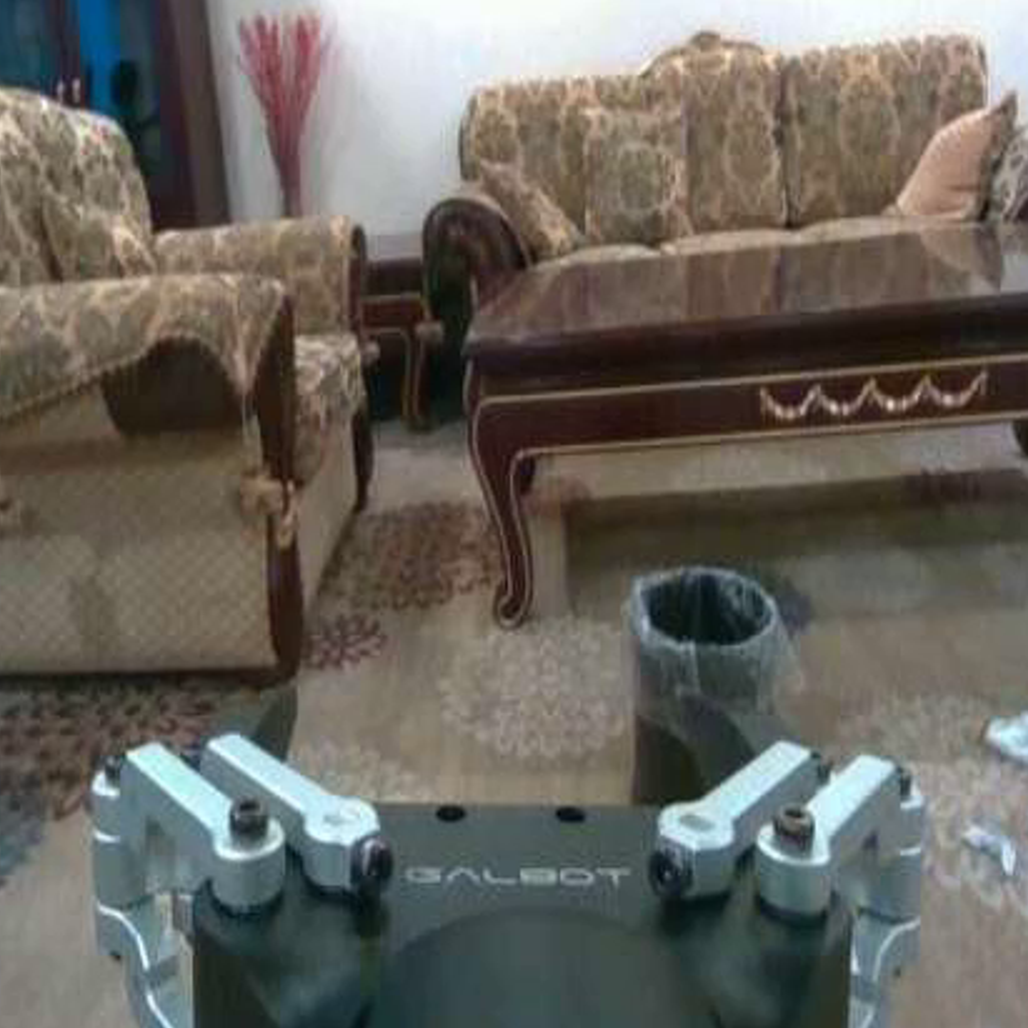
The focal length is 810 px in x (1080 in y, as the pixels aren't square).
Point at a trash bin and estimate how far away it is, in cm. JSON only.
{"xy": [736, 654], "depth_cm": 116.3}
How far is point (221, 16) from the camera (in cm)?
361.4
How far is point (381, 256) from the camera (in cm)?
301.5
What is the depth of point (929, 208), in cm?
287.1
